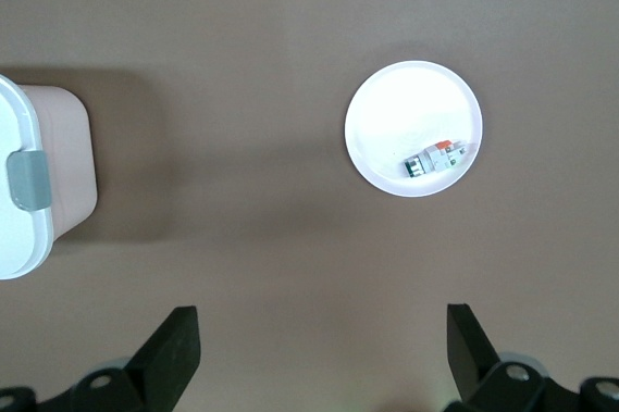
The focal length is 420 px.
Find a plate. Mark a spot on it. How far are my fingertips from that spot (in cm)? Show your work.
Where the fingertips would meet: pixel (322, 311), depth ≈ 16.4 cm
Plate: pixel (415, 104), depth ≈ 57.7 cm
Forward = object depth - fingertip depth = 57.7 - 16.4 = 41.3 cm
Right of the fingertips ≈ 9.9 cm
Down from the fingertips ≈ -13.3 cm
Straight-line distance = sqrt(forward^2 + right^2 + down^2) = sqrt(41.3^2 + 9.9^2 + (-13.3)^2) = 44.5 cm
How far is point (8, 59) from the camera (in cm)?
57.9
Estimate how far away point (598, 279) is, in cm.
62.3
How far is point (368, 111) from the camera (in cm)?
57.9
